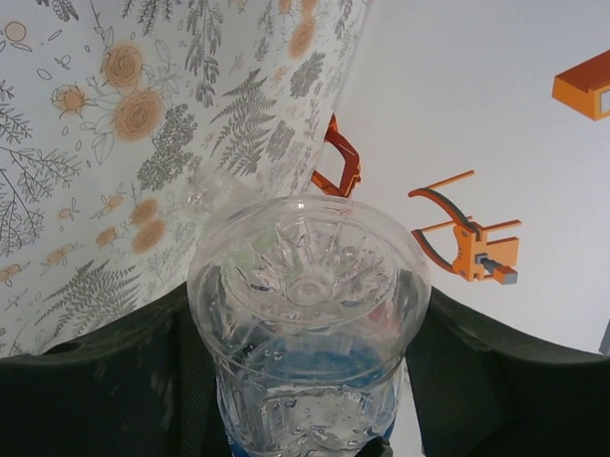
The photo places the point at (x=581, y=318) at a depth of 0.577m.
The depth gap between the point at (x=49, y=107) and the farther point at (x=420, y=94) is 0.308m.
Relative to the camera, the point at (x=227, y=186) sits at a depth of 0.460m.
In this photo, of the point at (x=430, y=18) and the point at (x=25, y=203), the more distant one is the point at (x=430, y=18).
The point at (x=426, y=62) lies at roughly 0.500m from the camera.
